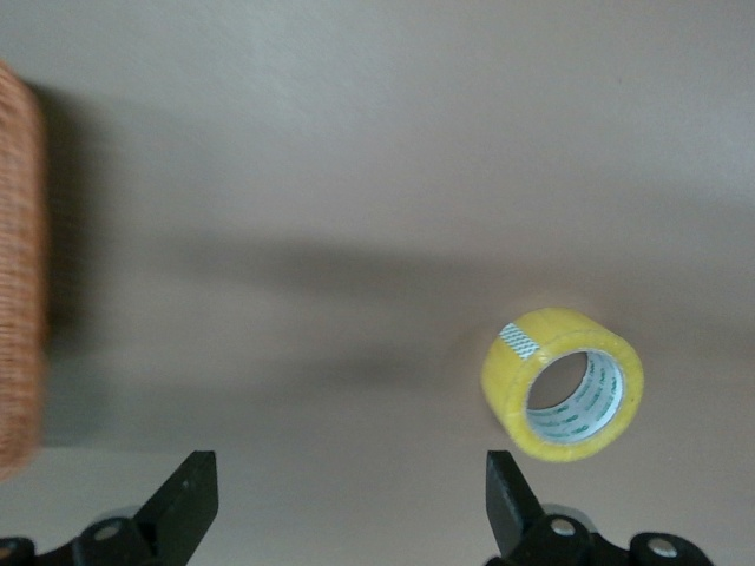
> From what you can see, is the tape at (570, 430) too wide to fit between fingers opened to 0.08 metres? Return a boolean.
true
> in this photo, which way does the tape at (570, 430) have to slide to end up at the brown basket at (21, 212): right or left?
left
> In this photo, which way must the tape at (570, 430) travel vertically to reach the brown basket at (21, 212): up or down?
up
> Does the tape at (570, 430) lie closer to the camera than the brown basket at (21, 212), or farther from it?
farther
